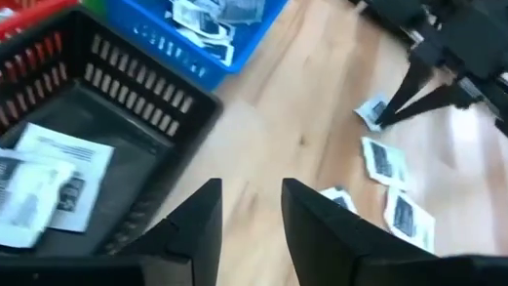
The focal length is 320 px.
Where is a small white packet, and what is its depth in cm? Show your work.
Location: (410, 223)
Edge pixels: (387, 202), (434, 244)
Size in the image = √((434 - 387)² + (244 - 202)²) = 63 px
Actual size ≈ 5.7 cm
Distance from the camera = focal length × actual size / size in the image = 320 × 5.7 / 63 = 29.0 cm
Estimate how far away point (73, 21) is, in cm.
19.0
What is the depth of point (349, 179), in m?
0.287
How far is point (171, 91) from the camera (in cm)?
20.2
